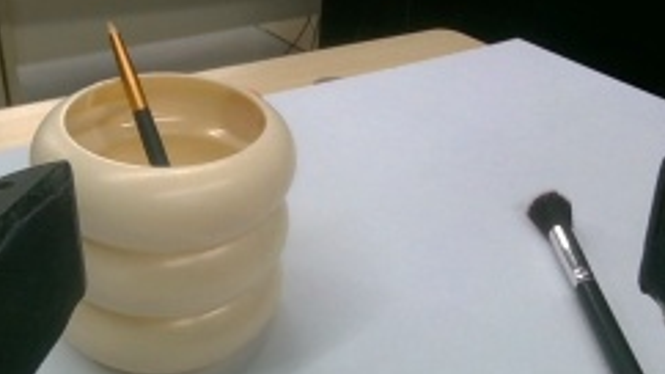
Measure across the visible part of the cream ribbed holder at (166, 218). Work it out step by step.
Physical size ≈ 12.7 cm
Edge pixels: (147, 76), (205, 367)
Apparent size = √((205 − 147)² + (367 − 76)²) = 297 px
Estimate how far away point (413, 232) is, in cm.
35.0
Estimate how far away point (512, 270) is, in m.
0.33
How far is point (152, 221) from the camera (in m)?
0.20
